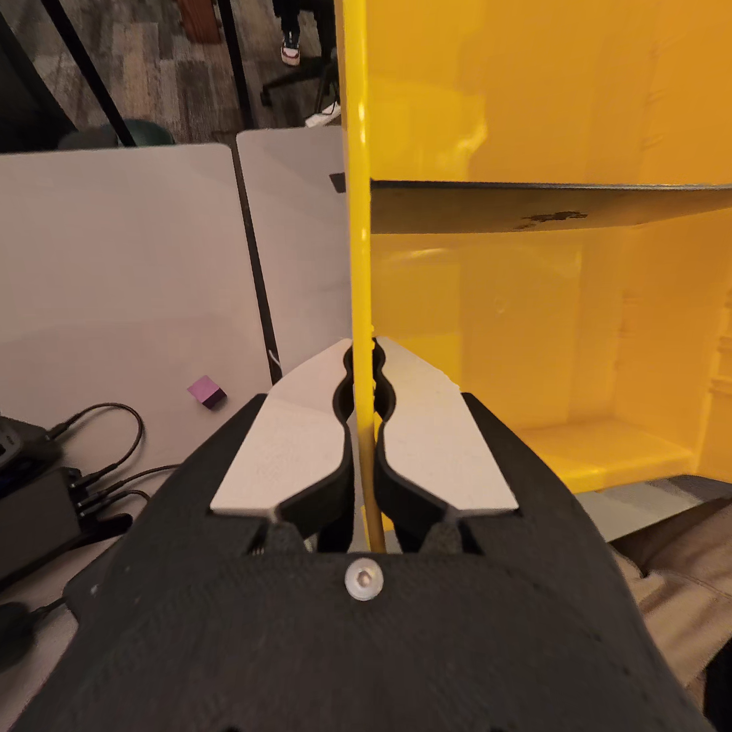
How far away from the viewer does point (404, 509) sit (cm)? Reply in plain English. I'd estimate 7.0 centimetres.
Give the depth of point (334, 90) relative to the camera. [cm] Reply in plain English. Maybe 177.7 centimetres.
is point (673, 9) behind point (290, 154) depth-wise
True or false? false
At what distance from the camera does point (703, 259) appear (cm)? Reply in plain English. Estimated at 17.2 centimetres.
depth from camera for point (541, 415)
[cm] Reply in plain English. Approximately 21.2 centimetres.
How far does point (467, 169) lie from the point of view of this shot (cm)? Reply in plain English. That's 16.9 centimetres.
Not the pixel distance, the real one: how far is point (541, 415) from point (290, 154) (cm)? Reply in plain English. Approximately 58.1 centimetres.
